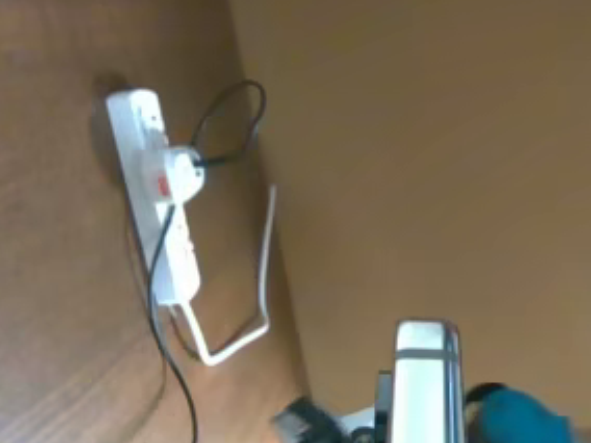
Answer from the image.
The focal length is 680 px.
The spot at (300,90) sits 1.015 m from the camera.
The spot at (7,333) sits 0.494 m from the camera.
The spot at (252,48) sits 1.021 m from the camera.
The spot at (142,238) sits 0.676 m from the camera.
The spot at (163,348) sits 0.690 m from the camera.
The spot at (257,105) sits 1.038 m from the camera.
